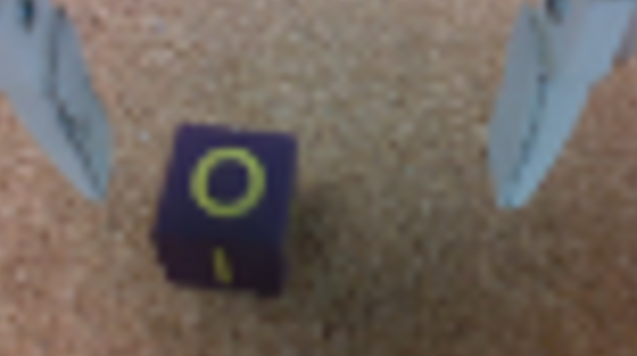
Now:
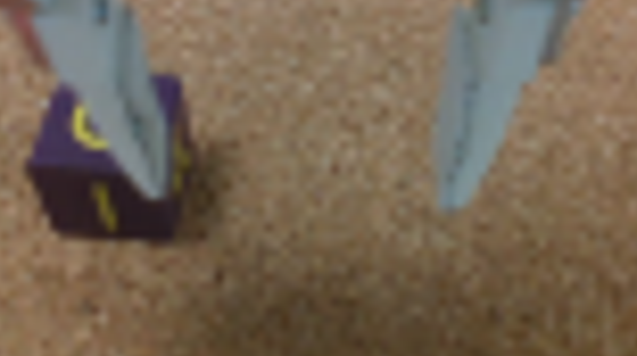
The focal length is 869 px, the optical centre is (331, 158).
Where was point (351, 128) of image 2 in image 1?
[453, 168]
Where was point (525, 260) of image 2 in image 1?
[634, 316]
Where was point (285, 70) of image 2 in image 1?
[384, 104]
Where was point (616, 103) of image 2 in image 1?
out of view
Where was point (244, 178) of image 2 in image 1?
[347, 223]
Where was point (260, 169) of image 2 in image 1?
[363, 214]
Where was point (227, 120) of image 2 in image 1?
[328, 159]
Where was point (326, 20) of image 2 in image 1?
[424, 47]
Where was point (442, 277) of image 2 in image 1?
[550, 333]
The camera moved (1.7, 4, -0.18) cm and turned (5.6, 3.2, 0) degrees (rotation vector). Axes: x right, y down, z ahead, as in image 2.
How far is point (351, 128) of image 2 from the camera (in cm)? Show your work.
Same point in image 1: (453, 168)
Lens distortion: small
Without the rotation = (453, 168) rotated by (-5.6, -3.2, 0) degrees = (404, 253)
Shift in y = 253 − 128 = 125 px
Pixels from centre = 253 − 158 = 95 px
Depth = (focal length × move down − pixels from centre × move ahead) / shift = (869 × 4 − 95 × (-0.18)) / 125 = (3476 − (-17.1)) / 125 = 3493.1 / 125 = 27.9 cm
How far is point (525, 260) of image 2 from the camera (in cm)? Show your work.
Same point in image 1: (634, 316)
Lens distortion: small
Without the rotation = (634, 316) rotated by (-5.6, -3.2, 0) degrees = (587, 402)
Shift in y = 402 − 260 = 142 px
Pixels from centre = 402 − 158 = 244 px
Depth = (focal length × move down − pixels from centre × move ahead) / shift = (869 × 4 − 244 × (-0.18)) / 142 = (3476 − (-43.92)) / 142 = 3519.92 / 142 = 24.8 cm
